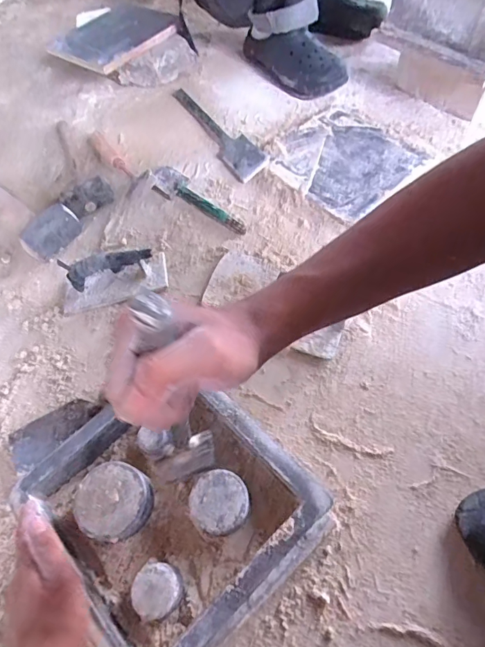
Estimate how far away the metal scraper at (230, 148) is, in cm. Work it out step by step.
Edge pixels: (181, 89), (256, 174)
Real size ≈ 23.0 cm
Size in the image = √((256 − 181)² + (174 − 89)²) = 113 px
Focal length ≈ 450 px
Distance from the camera = focal length × real size ÷ size in the image = 450 × 23.0 ÷ 113 = 91.6 cm
